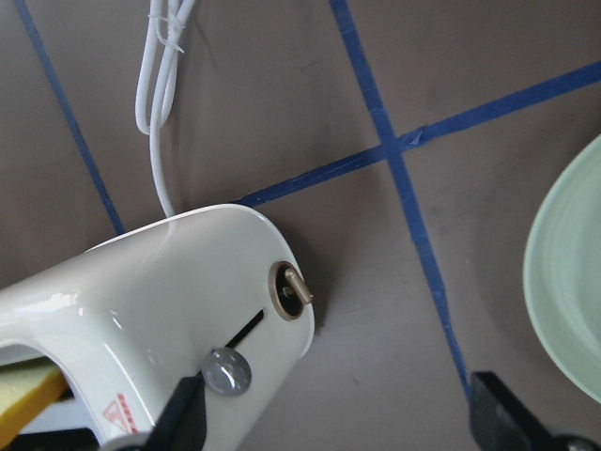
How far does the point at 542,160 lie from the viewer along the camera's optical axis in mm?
248

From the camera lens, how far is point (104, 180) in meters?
0.37

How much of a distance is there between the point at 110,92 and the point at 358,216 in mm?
219

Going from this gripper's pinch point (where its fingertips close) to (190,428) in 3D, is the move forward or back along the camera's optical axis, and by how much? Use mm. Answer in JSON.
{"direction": "back", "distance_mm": 34}

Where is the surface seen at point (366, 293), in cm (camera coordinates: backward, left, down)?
(-31.2, -4.4, 5.1)

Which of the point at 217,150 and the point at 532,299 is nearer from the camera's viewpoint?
the point at 532,299

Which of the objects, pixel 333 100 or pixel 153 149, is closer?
pixel 333 100

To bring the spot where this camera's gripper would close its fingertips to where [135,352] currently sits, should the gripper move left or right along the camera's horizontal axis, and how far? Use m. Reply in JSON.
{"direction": "left", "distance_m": 0.085}

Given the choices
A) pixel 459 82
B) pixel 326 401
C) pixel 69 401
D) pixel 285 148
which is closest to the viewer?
pixel 69 401

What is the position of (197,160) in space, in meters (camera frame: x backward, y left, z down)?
(-0.331, 0.083, -0.048)

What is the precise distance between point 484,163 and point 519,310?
9.8cm

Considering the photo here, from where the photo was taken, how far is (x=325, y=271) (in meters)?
0.32

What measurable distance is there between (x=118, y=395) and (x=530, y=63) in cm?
26.6

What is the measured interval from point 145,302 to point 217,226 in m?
0.09

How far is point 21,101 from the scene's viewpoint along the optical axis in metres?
0.38

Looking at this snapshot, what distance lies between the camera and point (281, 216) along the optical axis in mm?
319

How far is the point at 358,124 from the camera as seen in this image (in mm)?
280

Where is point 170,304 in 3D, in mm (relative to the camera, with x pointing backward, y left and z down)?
(-207, 65, 39)

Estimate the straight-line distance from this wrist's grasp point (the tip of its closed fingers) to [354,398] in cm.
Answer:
20.1

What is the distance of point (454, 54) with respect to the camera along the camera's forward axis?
0.25m

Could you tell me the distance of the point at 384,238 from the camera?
0.30 metres

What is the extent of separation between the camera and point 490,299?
28.2cm

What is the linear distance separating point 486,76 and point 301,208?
0.471 ft

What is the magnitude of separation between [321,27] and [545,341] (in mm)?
232

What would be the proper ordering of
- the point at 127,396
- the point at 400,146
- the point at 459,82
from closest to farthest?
the point at 127,396
the point at 459,82
the point at 400,146

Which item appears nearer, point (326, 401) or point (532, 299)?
point (532, 299)

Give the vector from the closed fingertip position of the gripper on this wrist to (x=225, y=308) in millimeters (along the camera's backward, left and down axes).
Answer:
(-71, 53, -14)
